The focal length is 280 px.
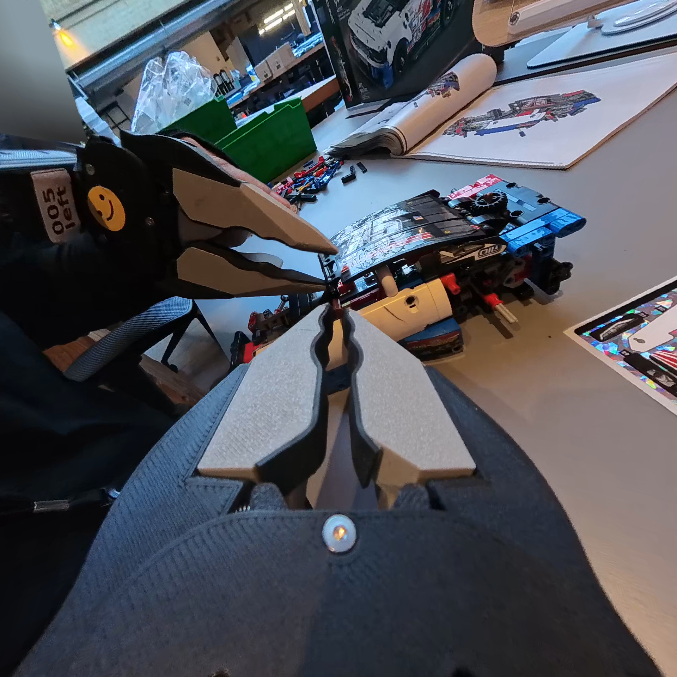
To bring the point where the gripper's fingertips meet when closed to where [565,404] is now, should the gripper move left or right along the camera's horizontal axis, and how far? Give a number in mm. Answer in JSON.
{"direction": "right", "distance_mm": 114}

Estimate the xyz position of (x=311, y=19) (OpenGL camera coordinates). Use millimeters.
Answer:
(-392, 4575, -4070)

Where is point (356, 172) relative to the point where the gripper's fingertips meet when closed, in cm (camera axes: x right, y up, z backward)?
(3.1, 26.3, -32.2)

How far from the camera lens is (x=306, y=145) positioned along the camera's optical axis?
66.3cm

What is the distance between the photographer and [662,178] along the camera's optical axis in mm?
204

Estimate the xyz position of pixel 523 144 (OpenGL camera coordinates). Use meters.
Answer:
(0.201, 0.211, -0.308)

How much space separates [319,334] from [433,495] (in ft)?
0.221

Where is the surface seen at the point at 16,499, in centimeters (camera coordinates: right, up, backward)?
(-18.3, -9.1, -16.1)

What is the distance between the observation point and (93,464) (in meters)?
0.213

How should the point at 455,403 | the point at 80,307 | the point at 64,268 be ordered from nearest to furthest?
the point at 455,403 → the point at 64,268 → the point at 80,307

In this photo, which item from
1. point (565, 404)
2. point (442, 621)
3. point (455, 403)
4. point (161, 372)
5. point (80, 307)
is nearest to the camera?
point (442, 621)

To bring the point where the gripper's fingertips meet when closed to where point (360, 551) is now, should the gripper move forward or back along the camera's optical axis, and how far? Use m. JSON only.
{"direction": "back", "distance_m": 0.105}

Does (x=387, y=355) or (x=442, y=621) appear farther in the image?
(x=387, y=355)

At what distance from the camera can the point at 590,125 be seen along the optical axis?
278 mm

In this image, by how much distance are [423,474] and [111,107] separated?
24.082 ft

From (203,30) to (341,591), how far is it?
7423 mm

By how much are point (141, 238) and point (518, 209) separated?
235 millimetres

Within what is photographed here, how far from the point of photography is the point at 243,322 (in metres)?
0.326

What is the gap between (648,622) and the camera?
9.3 cm

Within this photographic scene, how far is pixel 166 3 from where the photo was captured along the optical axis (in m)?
4.470

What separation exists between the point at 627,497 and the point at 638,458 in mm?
17

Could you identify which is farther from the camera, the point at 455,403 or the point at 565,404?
the point at 565,404

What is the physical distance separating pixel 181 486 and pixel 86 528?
0.189 m

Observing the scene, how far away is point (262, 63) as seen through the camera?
2.829 meters

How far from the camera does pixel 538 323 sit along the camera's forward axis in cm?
17.5

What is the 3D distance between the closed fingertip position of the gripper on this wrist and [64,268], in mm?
308

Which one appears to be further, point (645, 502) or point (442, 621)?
point (645, 502)
